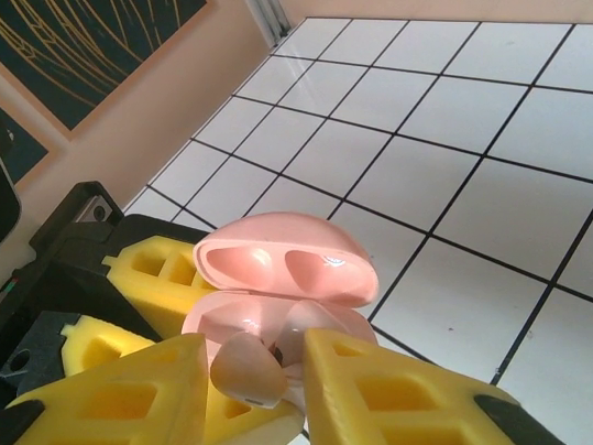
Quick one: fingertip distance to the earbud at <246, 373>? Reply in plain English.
The gap from the gripper tips to the earbud at <246, 373> is around 0.5 centimetres.
